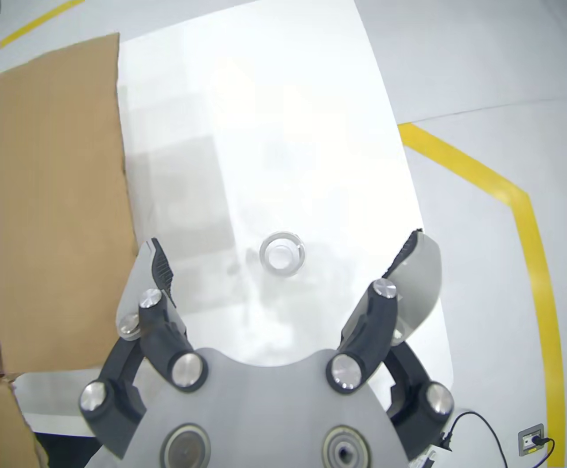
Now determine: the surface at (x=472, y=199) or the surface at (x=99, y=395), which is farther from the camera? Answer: the surface at (x=472, y=199)
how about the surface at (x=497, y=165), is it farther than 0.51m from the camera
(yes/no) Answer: yes
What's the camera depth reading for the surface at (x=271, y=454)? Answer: 0.044m
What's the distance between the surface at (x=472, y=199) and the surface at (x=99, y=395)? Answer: 1.109m
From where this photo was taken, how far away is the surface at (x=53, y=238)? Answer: 0.126m
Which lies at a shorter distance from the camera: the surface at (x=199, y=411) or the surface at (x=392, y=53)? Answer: the surface at (x=199, y=411)
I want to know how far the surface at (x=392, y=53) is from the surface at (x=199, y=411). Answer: 1.357m
